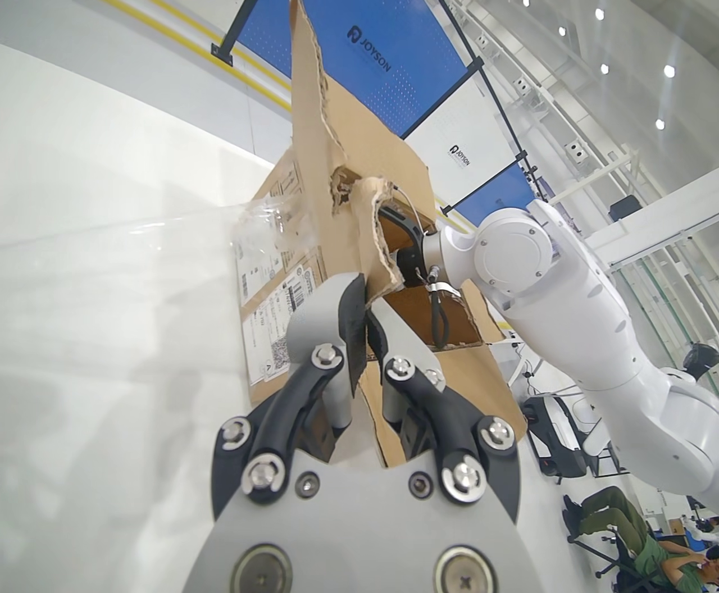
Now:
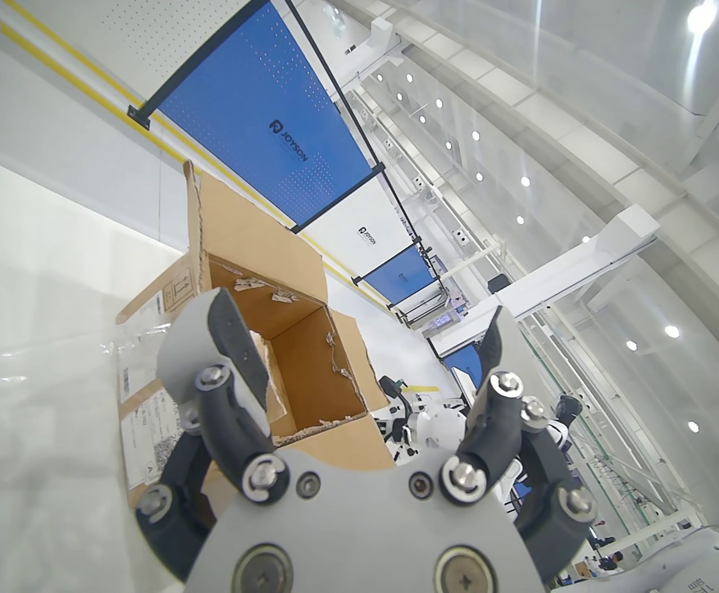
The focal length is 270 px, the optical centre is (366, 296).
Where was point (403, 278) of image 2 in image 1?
[500, 205]
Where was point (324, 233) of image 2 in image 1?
hidden
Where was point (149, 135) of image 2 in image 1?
[233, 71]
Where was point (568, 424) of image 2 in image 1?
[698, 377]
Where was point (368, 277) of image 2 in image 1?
[459, 206]
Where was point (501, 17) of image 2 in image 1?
out of view
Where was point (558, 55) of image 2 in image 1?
out of view
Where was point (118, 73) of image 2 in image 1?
[196, 10]
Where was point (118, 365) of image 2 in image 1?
[237, 272]
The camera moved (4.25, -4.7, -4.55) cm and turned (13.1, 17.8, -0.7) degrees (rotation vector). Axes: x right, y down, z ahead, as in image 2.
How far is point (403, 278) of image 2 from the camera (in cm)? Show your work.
Match in image 1: (500, 205)
Lens distortion: small
With the camera's turn undone = (500, 205) rotated by (-13.1, -17.8, 0.7) degrees = (404, 276)
Disparity in y = 276 - 278 = -2 px, too small to triangulate
Estimated depth ≈ 447.2 cm
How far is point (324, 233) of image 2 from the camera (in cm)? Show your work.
Match in image 1: hidden, so can't triangulate
Estimated depth ≈ 299.0 cm
